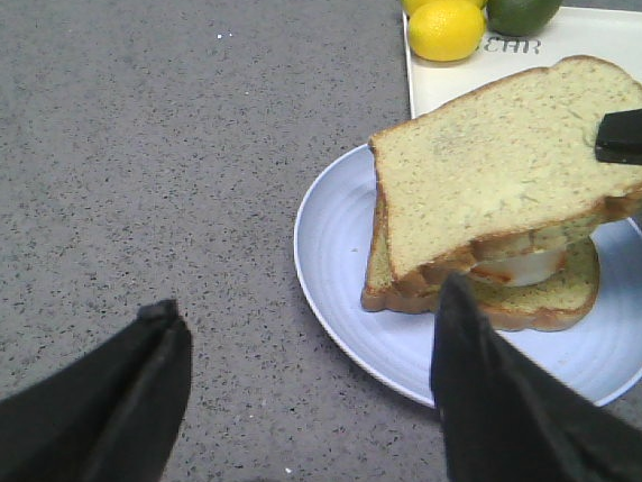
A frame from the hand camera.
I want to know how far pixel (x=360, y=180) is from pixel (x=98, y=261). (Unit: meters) 0.185 m
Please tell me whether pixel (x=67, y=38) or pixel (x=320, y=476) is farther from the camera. pixel (x=67, y=38)
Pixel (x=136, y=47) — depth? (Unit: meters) 0.537 m
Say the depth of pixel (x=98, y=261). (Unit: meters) 0.359 m
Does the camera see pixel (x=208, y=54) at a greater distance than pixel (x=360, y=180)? yes
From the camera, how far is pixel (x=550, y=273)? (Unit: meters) 0.314 m
